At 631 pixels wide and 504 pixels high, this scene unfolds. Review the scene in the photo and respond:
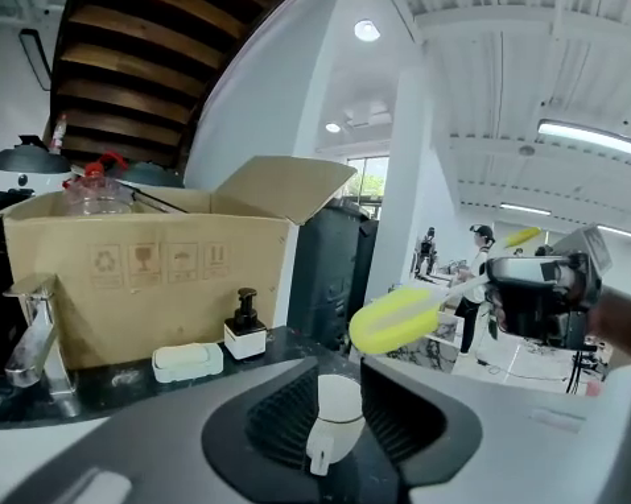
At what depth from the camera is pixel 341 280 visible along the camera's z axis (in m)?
1.15

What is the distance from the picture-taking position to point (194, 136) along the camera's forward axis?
5.990 feet

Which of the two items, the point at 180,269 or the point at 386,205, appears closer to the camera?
the point at 180,269

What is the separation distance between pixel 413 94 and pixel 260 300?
1.75 meters

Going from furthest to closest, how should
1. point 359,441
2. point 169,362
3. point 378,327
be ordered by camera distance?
point 169,362, point 359,441, point 378,327

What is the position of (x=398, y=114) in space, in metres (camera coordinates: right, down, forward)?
(0.601, -1.065, 1.280)

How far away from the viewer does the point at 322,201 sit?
1.609 ft

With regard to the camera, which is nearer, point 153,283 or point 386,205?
point 153,283

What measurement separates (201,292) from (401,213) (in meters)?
1.25

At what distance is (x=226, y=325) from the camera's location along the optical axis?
14.66 inches

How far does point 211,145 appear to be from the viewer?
1355 millimetres

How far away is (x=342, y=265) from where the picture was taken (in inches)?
45.35

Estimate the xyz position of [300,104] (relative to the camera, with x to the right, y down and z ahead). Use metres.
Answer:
(-0.071, -0.591, 0.708)

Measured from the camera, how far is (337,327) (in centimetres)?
119.0

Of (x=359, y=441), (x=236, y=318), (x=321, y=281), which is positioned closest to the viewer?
(x=359, y=441)

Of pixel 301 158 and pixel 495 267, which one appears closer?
pixel 495 267

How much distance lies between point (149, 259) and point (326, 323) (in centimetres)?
99.0

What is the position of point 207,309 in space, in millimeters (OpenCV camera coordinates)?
(-210, 108, 356)

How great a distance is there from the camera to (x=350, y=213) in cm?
111.7

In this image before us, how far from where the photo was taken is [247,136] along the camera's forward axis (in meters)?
0.96

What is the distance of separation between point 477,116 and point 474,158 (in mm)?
1169

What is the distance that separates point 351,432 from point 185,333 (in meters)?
0.34

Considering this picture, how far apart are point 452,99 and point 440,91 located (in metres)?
0.21
